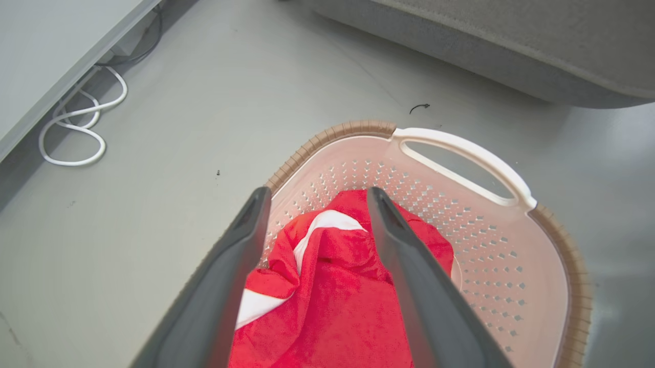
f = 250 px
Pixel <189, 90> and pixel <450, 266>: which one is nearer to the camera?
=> pixel <450, 266>
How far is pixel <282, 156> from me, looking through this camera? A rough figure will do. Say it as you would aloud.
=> thirty-eight centimetres
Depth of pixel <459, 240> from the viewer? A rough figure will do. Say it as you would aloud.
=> twenty-six centimetres
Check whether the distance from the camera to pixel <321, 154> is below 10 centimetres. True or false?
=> false
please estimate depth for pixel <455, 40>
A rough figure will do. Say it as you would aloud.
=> thirty-one centimetres
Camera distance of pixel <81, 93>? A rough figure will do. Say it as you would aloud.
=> forty-five centimetres
